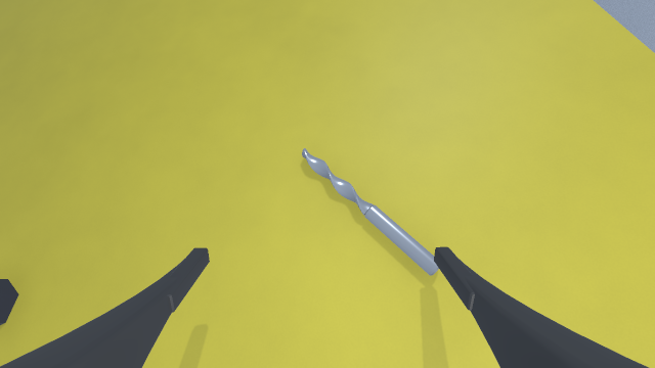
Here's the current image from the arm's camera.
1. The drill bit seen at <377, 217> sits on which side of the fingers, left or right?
right
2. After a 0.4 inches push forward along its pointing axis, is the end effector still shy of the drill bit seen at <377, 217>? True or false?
true
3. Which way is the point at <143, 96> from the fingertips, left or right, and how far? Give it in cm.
13.5 centimeters left
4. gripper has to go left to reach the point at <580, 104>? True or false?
false
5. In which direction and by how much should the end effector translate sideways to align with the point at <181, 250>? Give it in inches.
3.1 inches left
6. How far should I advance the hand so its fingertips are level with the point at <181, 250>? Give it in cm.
~3.4 centimeters
